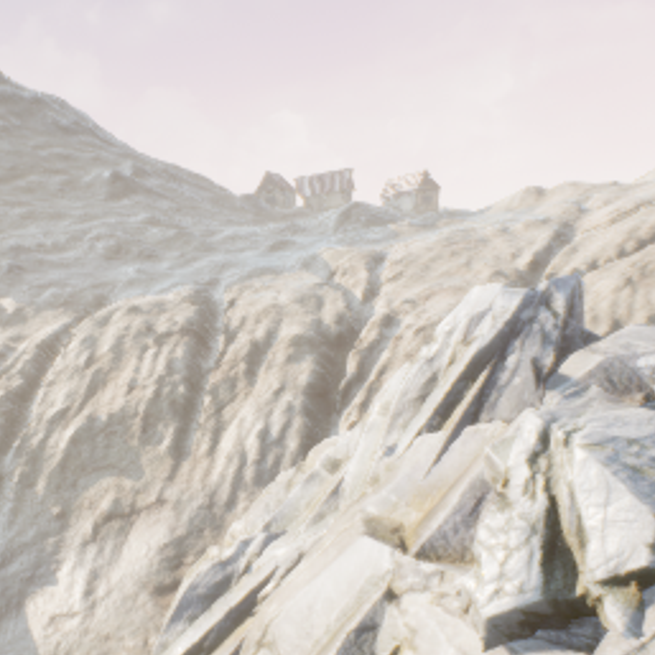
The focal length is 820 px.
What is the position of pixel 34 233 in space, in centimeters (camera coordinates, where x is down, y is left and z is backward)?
(-899, 2806, -7405)

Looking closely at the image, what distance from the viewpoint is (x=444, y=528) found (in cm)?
2172

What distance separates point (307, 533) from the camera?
1074 inches

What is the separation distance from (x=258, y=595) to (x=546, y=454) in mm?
11071

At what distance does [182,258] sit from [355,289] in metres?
22.0

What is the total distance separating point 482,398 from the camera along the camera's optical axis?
24710 mm

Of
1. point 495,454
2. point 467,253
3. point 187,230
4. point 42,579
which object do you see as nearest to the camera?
point 495,454

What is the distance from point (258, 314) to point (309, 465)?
14702mm

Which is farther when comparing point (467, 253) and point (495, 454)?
point (467, 253)

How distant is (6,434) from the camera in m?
38.2

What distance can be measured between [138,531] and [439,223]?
139 feet

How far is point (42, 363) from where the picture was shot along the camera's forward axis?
148 feet

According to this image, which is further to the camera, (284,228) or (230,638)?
(284,228)

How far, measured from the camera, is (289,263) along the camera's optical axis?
61371mm

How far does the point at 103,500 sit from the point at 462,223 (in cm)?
4069

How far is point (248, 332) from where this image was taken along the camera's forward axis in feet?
144

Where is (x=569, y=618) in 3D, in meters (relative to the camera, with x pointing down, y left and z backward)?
(5.81, -4.56, -17.48)

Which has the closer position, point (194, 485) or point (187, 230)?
point (194, 485)

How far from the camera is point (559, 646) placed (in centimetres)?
1723

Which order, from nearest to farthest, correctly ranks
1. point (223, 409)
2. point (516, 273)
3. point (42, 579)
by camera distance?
1. point (42, 579)
2. point (223, 409)
3. point (516, 273)

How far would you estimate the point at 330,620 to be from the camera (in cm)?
2204

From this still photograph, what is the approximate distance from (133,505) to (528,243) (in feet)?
92.1

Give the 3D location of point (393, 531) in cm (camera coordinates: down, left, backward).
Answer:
(564, -159, -2315)
